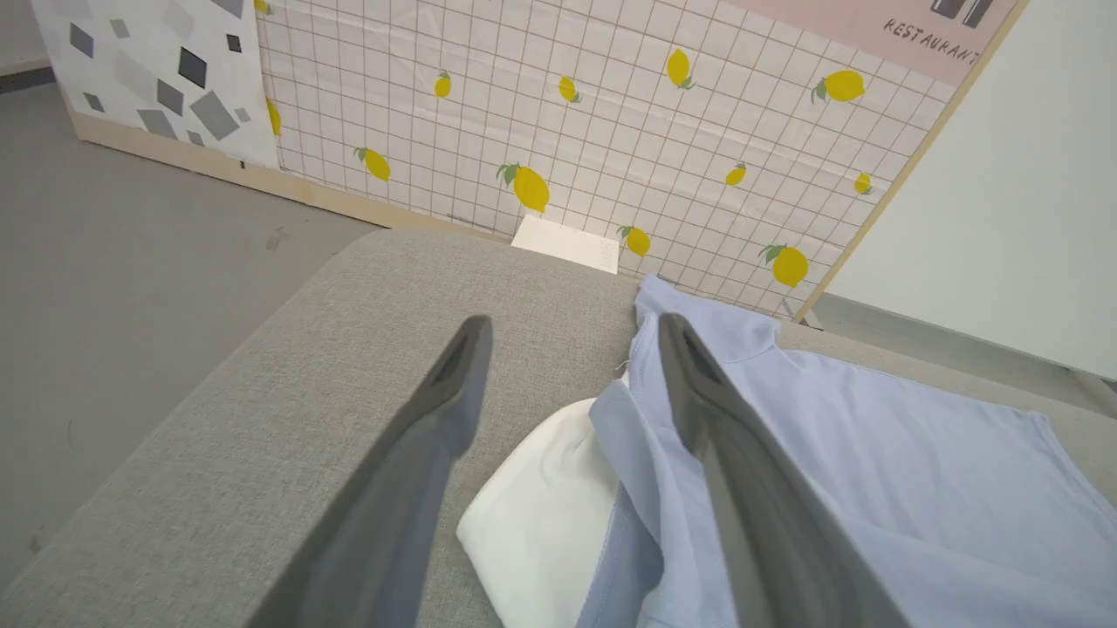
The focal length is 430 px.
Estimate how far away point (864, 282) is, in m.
1.055
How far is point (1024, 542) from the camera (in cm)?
27.7
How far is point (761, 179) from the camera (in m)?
0.784
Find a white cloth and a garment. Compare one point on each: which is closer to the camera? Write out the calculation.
White cloth: at (533, 526), depth ≈ 21.3 cm
Garment: at (979, 522), depth ≈ 28.2 cm
Depths: 21.3 < 28.2
Closer: white cloth
